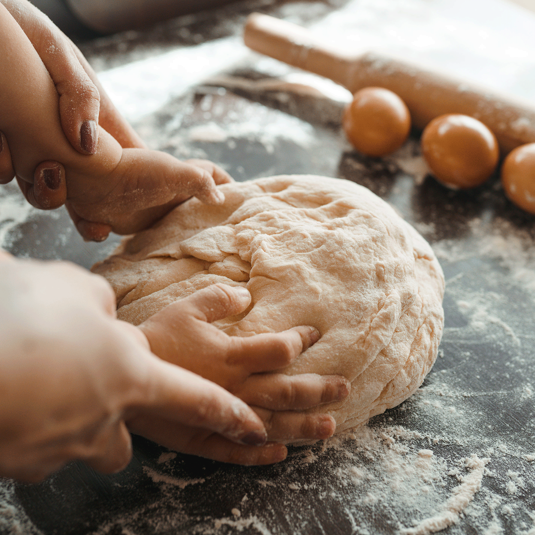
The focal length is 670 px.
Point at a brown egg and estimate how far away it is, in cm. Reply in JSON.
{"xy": [459, 150], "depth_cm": 39.7}
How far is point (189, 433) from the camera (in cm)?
24.6
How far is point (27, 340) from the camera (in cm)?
18.5
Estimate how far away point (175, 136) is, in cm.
43.2
